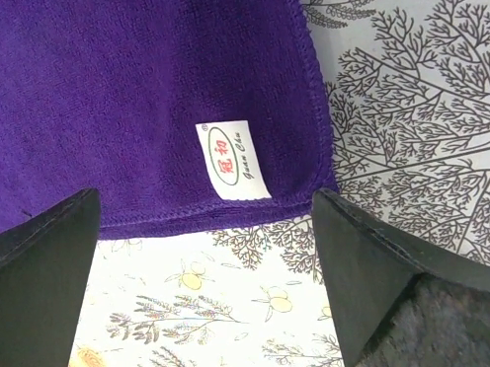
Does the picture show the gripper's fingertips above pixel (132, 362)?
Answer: yes
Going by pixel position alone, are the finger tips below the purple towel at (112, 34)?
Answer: yes
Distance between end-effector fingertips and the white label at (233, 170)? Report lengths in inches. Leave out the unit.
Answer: 0.9
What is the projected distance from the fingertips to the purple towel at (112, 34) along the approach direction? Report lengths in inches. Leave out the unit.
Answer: 2.4
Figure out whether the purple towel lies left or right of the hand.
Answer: left
